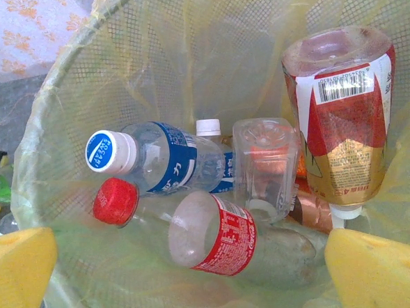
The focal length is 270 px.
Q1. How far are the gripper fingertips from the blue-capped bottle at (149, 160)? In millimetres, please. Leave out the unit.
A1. 116

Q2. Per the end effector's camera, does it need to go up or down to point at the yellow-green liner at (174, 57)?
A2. up

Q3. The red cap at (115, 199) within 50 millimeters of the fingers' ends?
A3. nope

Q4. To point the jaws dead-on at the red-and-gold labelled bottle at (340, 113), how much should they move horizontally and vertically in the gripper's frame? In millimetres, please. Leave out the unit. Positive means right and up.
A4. [+104, +6]

